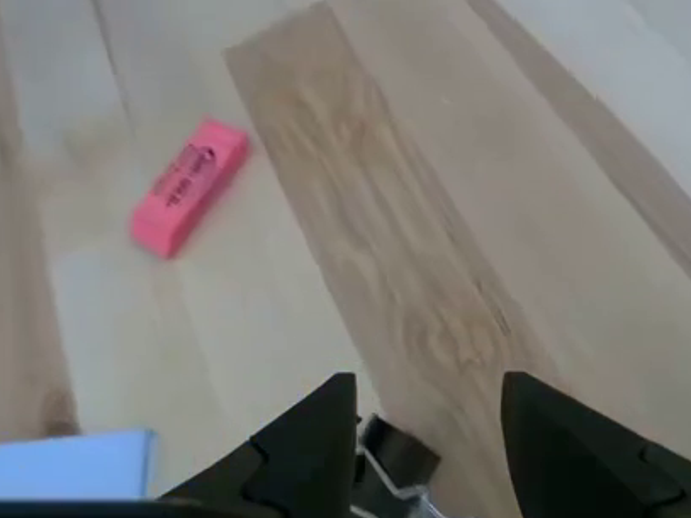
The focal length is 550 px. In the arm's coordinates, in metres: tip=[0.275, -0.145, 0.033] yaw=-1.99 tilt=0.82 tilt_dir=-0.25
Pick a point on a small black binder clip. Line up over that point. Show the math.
Small black binder clip: pixel (391, 505)
Going straight down, the gripper lands at: (447, 442)
Offset right in the picture: about -0.013 m
Offset up in the picture: about -0.017 m
Picture right, in the arm's axes = (cos(yaw), sin(yaw)) = (cos(-1.99), sin(-1.99)) = (-0.407, -0.913)
Picture up, in the arm's axes = (-sin(yaw), cos(yaw)) = (0.913, -0.407)
Move = offset right * picture right + offset up * picture up = -0.013 * (-0.407, -0.913) + (-0.017) * (0.913, -0.407) = (-0.010, 0.019) m
Goal = tip + move = (0.275, -0.145) + (-0.010, 0.019) = (0.265, -0.126) m
Distance to move = sqrt((-0.010)^2 + 0.019^2) = 0.021 m
Lined up before the move (within 0.02 m)? 0.021 >= 0.02, so no
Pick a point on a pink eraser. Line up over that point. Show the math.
Pink eraser: pixel (192, 180)
Going straight down, the gripper lands at: (447, 442)
Offset right in the picture: about -0.080 m
Offset up in the picture: about 0.087 m
Picture right, in the arm's axes = (cos(yaw), sin(yaw)) = (cos(-1.99), sin(-1.99)) = (-0.407, -0.913)
Picture up, in the arm's axes = (-sin(yaw), cos(yaw)) = (0.913, -0.407)
Move = offset right * picture right + offset up * picture up = -0.080 * (-0.407, -0.913) + 0.087 * (0.913, -0.407) = (0.112, 0.038) m
Goal = tip + move = (0.275, -0.145) + (0.112, 0.038) = (0.387, -0.107) m
Distance to move = sqrt(0.112^2 + 0.038^2) = 0.118 m
Lined up before the move (within 0.02 m)? 0.118 >= 0.02, so no
